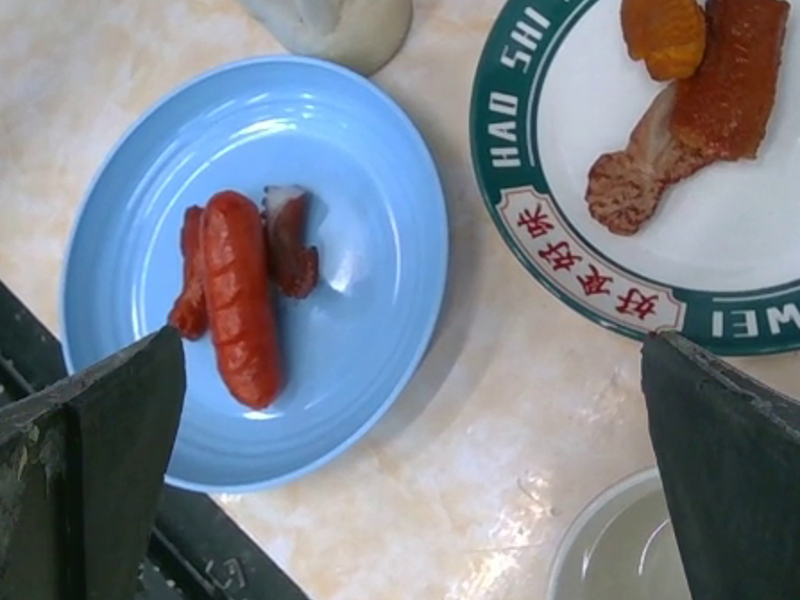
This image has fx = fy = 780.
Question: Which of the image's two halves, right or left, should you print if you want the part of the blue plate located at 276,120 in the print?
Answer: left

Question: Would pulling the green-rimmed plate located at 797,242 to the left bring it closer to the centre of the photo?
Answer: yes

Question: Pulling the blue plate located at 276,120 to centre it in the picture: is the leading edge its right or left side?
Answer: right

